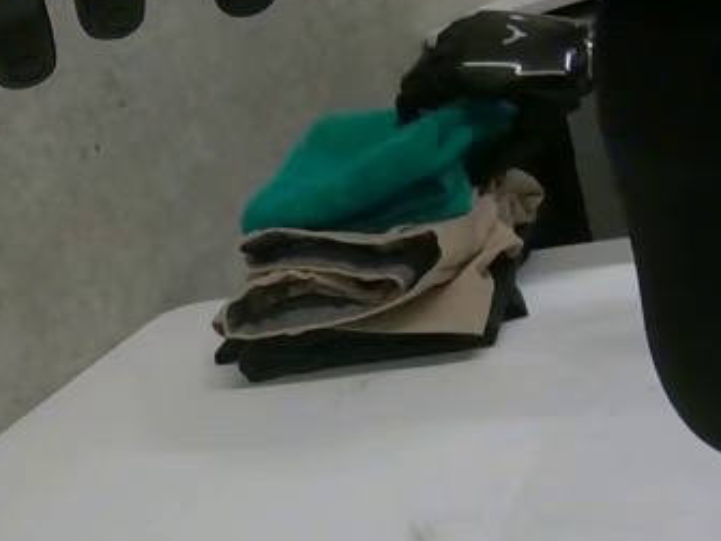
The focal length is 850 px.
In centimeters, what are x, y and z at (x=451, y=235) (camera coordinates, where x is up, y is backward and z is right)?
(2.5, -61.5, 6.4)

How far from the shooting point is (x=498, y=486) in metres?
0.464

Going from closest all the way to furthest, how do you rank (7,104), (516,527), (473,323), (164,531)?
(516,527) → (164,531) → (473,323) → (7,104)

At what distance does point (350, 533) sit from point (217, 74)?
844 millimetres

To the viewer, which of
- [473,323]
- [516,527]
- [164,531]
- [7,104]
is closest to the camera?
[516,527]

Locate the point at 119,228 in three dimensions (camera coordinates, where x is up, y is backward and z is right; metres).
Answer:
(0.049, -0.964, -0.281)

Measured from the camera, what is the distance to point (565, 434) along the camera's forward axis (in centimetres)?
49.2

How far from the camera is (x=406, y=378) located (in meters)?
0.619

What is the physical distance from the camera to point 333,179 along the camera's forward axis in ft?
2.133

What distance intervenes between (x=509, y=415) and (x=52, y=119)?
61.8 centimetres

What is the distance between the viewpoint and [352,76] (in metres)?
1.513

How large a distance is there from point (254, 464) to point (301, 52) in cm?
93.7

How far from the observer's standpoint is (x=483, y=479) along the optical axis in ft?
1.548

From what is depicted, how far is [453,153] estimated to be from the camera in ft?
2.065

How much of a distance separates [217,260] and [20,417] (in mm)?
379

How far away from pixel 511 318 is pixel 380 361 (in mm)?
105

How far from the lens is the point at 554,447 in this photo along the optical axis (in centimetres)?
48.3

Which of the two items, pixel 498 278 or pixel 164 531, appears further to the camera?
pixel 498 278

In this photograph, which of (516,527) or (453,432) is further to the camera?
(453,432)

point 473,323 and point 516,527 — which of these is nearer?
point 516,527

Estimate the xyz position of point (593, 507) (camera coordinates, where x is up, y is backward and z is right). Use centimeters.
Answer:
(-11.8, -42.5, 11.5)

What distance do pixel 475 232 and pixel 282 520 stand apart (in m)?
0.259

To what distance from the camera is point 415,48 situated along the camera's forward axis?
1.758m
